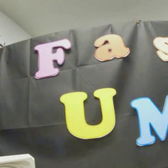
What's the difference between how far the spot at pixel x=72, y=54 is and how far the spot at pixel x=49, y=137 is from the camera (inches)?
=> 10.2 inches
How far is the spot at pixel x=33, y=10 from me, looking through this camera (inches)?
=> 97.3 inches
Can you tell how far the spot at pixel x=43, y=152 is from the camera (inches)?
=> 36.2 inches
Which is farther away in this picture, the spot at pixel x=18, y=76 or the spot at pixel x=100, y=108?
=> The spot at pixel x=18, y=76
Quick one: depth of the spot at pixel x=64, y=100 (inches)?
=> 41.5 inches
